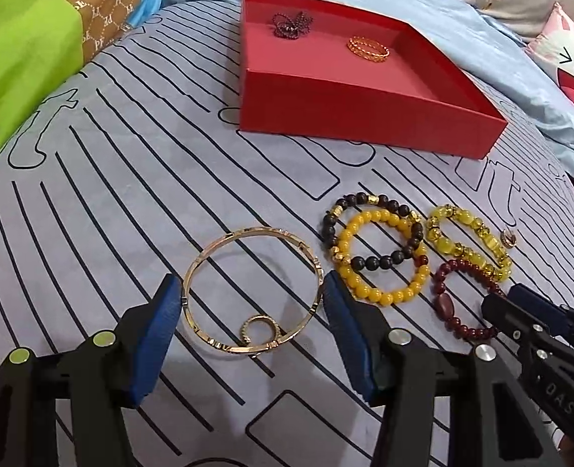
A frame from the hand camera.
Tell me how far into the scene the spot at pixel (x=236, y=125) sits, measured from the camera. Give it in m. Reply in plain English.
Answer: The camera is separated from the spot at pixel (x=236, y=125) by 0.209 metres.
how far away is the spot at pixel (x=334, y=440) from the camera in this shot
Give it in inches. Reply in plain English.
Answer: The camera is separated from the spot at pixel (x=334, y=440) by 4.7 inches.
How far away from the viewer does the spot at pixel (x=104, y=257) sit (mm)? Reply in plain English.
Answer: The camera sees the spot at pixel (x=104, y=257) at a depth of 139 millimetres.
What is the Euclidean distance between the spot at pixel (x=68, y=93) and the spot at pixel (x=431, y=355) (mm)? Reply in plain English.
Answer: As the crow flies, the spot at pixel (x=68, y=93) to the spot at pixel (x=431, y=355) is 295 millimetres.
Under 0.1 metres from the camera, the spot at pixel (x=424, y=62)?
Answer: No.
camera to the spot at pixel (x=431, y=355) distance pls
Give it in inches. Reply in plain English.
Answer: The spot at pixel (x=431, y=355) appears at a camera distance of 2.9 inches.
